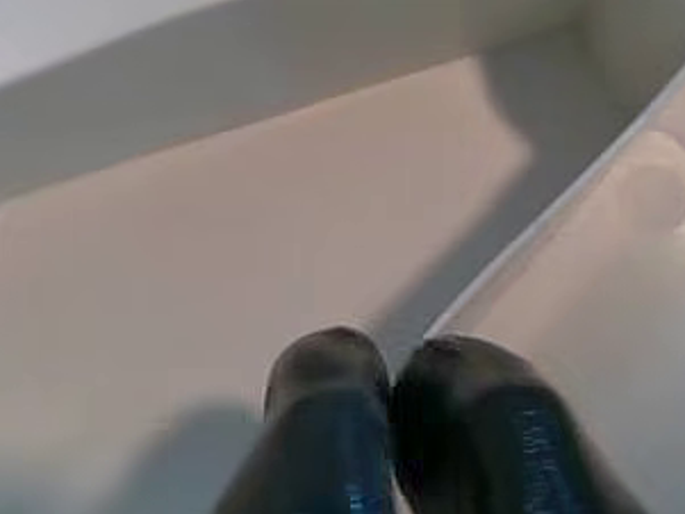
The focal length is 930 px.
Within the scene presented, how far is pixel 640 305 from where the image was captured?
150mm

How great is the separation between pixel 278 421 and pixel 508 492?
1.9cm

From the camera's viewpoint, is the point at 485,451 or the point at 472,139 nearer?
the point at 485,451

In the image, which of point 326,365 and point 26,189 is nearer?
point 326,365

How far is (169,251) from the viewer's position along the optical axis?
0.514ft

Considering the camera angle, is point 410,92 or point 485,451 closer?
point 485,451

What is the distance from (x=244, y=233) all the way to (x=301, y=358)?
6.7 cm

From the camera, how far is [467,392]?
3.11 inches

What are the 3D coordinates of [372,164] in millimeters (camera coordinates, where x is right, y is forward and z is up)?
(5, 164, 16)

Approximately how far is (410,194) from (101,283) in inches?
2.16

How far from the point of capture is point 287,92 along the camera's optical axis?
16.3 centimetres

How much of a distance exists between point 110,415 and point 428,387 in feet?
0.257

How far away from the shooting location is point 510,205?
167mm

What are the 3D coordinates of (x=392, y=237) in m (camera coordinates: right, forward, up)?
(0.009, 0.161, 0.003)

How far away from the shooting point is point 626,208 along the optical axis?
15.5 cm

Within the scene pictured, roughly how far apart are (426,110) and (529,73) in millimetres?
21

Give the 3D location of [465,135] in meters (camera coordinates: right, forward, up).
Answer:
(0.022, 0.168, 0.022)

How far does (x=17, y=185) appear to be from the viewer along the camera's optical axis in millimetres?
153

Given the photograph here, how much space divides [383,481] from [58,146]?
101mm

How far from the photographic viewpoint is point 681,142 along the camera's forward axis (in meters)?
0.163

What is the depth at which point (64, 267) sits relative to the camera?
0.153 meters
